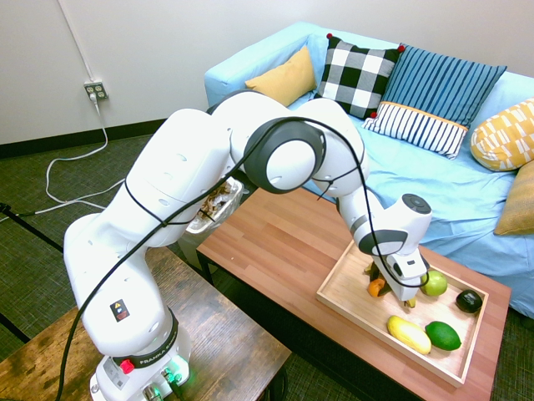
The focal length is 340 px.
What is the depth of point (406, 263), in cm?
80.8
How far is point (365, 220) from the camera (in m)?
0.759
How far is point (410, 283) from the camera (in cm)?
81.3
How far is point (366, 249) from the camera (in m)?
0.751
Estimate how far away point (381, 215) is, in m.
0.755
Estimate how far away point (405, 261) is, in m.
0.810
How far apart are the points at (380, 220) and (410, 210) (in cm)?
6.7
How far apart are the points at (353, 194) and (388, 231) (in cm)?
20.6
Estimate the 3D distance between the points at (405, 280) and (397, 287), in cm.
5.9
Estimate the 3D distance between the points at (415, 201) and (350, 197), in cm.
24.9
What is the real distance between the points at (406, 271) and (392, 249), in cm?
9.3
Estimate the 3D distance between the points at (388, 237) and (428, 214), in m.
0.104
